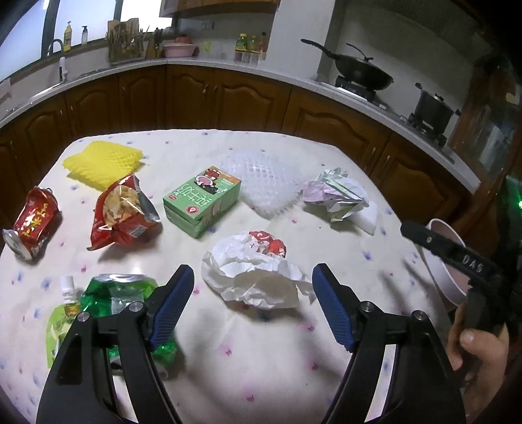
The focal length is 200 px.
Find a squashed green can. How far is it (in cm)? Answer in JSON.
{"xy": [121, 294], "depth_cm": 12.0}
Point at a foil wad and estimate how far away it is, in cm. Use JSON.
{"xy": [336, 196], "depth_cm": 23.1}
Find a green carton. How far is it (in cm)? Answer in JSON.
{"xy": [202, 204], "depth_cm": 20.7}
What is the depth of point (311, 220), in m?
0.261
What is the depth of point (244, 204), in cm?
26.1
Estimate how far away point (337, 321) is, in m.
0.075
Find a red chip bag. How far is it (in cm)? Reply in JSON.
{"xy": [122, 212], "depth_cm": 16.0}
